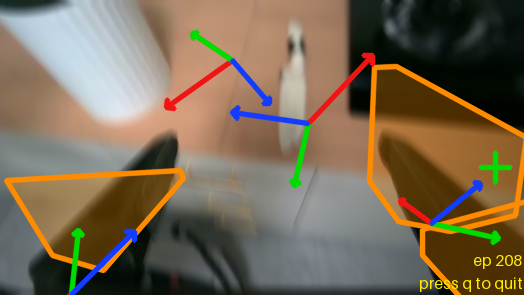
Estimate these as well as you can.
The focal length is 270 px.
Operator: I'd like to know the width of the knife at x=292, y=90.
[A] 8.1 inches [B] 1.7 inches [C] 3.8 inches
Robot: [B]
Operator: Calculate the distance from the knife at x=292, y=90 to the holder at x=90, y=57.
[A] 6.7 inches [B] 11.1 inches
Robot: [B]
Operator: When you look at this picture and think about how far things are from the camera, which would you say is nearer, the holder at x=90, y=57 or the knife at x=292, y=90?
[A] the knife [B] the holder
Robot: [B]
